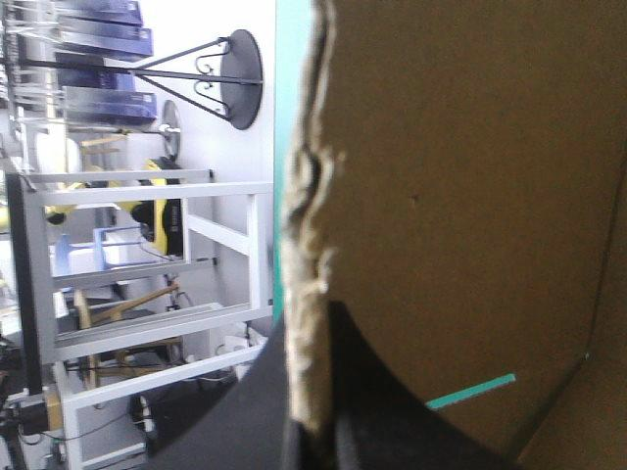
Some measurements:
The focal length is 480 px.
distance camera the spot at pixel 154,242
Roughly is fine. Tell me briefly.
Close to 3.3 m.

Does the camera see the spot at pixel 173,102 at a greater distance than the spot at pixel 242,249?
yes

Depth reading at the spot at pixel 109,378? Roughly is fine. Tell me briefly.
Estimated at 2.9 m.

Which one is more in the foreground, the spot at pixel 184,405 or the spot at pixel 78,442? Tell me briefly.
The closer one is the spot at pixel 78,442.

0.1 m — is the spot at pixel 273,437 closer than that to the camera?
yes

